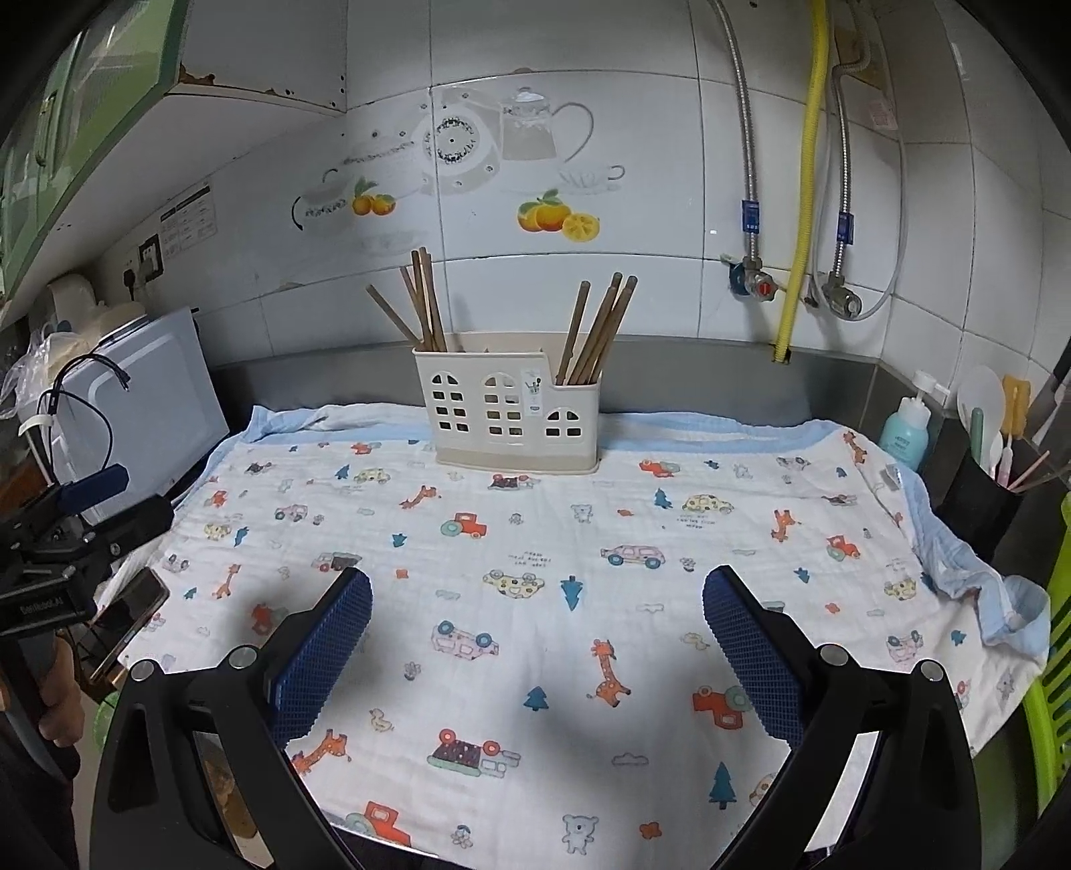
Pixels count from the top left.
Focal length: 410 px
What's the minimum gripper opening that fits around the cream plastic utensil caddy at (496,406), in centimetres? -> 19.0 centimetres
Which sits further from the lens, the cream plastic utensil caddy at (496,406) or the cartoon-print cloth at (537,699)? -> The cream plastic utensil caddy
